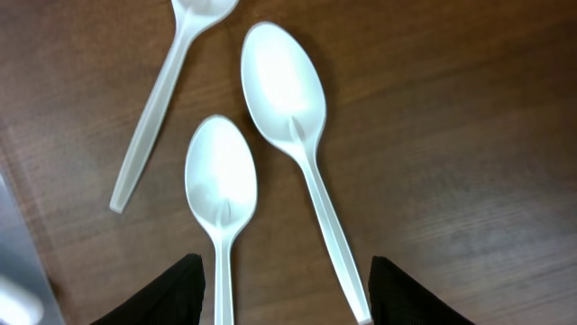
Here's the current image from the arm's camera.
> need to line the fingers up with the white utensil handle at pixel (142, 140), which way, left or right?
My answer: left.
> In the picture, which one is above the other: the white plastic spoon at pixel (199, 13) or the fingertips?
In the picture, the white plastic spoon at pixel (199, 13) is above the fingertips.
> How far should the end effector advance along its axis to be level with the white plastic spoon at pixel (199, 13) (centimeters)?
Approx. 9.0 cm.
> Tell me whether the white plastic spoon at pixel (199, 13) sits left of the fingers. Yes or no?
yes
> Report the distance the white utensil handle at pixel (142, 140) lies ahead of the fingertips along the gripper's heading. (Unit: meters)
0.076 m from the fingertips.
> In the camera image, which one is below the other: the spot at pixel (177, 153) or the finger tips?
In the camera image, the finger tips are below the spot at pixel (177, 153).
